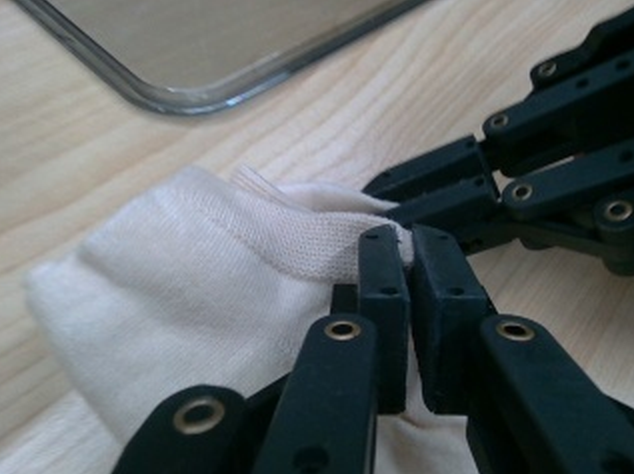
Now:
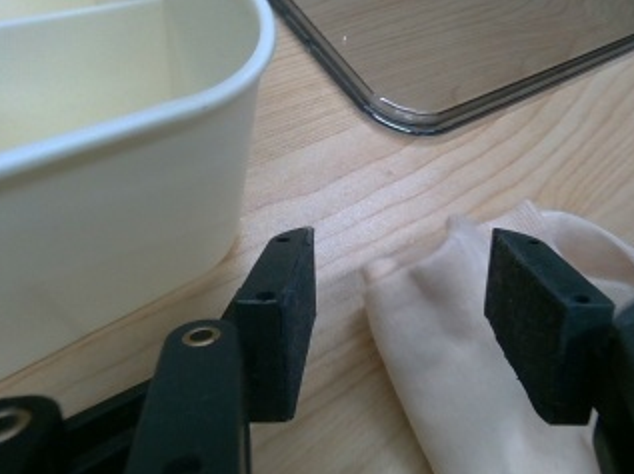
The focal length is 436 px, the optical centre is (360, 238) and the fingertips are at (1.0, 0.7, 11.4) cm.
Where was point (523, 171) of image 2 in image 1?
[335, 129]
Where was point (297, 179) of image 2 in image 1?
[47, 194]
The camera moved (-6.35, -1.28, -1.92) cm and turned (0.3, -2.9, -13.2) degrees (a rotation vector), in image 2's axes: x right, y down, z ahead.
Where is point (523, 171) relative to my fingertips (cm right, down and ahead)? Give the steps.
Match in image 1: (335, 129)
Lens distortion: small
Corrected for the turn = (335, 129) rotated by (-0.3, 2.9, 13.2) degrees = (382, 131)
Parallax in x = 382 - 523 = -141 px
Pixels from centre = 382 - 360 = 22 px
Depth = (focal length * move right - pixels from centre * move ahead) / parallax = (436 * (-6.35) - 22 * (-1.92)) / (-141) = (-2768.6 - (-42.24)) / (-141) = -2726.36 / (-141) = 19.3 cm
Right of the camera = (x - centre x) * depth / focal length = (523 - 360) * 19.3 / 436 = 7.2 cm
Down from the camera = (y - centre y) * depth / focal length = (171 - 238) * 19.3 / 436 = -3.0 cm
From the fingertips = (right, down, depth) - fingertips = (7.2, -3.0, 19.3) - (1.0, 0.7, 11.4) = (6.2, -3.7, 7.9) cm
Between the fingers? no
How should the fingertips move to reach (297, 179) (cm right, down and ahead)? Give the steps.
Match in image 1: (47, 194)
Lens distortion: small
Corrected for the turn = (47, 194) rotated by (-0.3, 2.9, 13.2) degrees = (97, 132)
Parallax in x = 97 - 297 = -200 px
Pixels from centre = 97 - 360 = -263 px
Depth = (focal length * move right - pixels from centre * move ahead) / parallax = (436 * (-6.35) - (-263) * (-1.92)) / (-200) = (-2768.6 - 504.96) / (-200) = -3273.56 / (-200) = 16.4 cm
Right of the camera = (x - centre x) * depth / focal length = (297 - 360) * 16.4 / 436 = -2.4 cm
Down from the camera = (y - centre y) * depth / focal length = (179 - 238) * 16.4 / 436 = -2.2 cm
From the fingertips = (right, down, depth) - fingertips = (-2.4, -2.2, 16.4) - (1.0, 0.7, 11.4) = (-3.4, -2.9, 5.0) cm
Between the fingers? no
